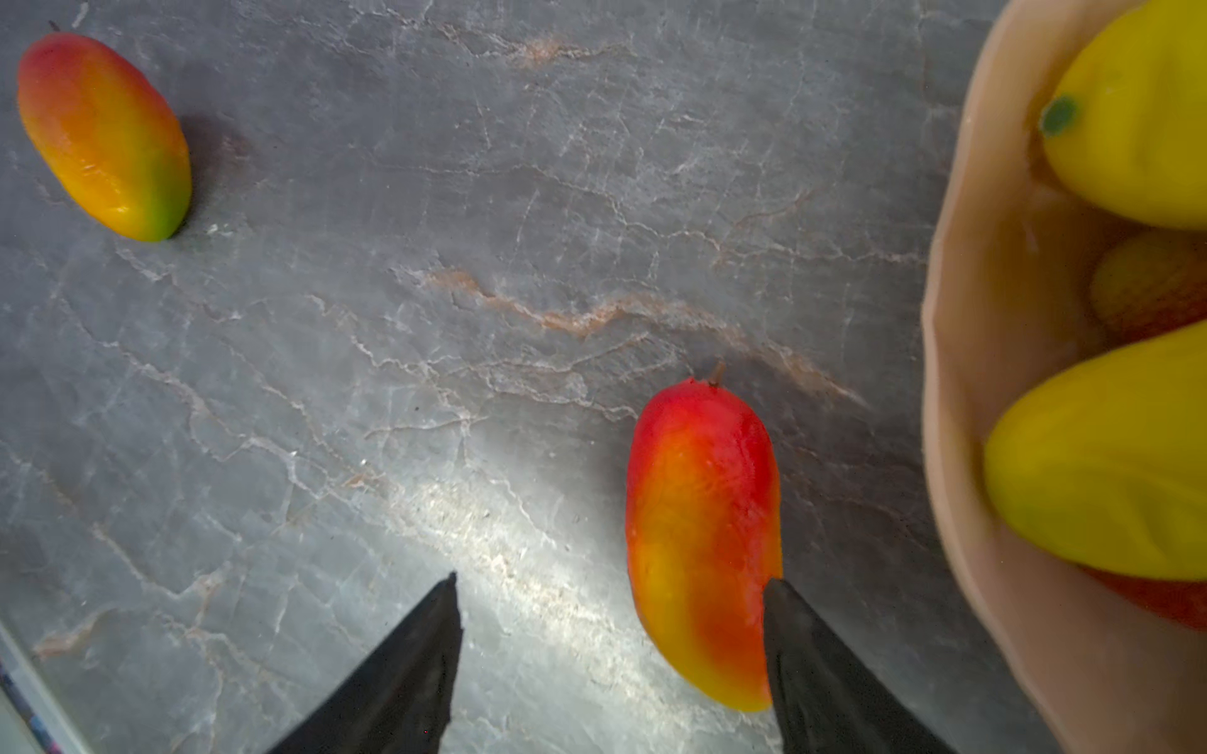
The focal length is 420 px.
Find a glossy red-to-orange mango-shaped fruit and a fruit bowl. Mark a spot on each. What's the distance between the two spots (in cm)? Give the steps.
Glossy red-to-orange mango-shaped fruit: pixel (701, 514), depth ~ 11.0 cm
Fruit bowl: pixel (1108, 666), depth ~ 10.0 cm
Difference across the image ~ 9.8 cm
Depth difference = 11.0 - 10.0 = 1.0 cm
Total distance = sqrt(difference across the image**2 + depth difference**2) = sqrt(9.8**2 + 1.0**2) = 9.9 cm
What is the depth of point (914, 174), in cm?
15.3
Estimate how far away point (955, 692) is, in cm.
13.4
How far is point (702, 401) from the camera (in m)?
0.123
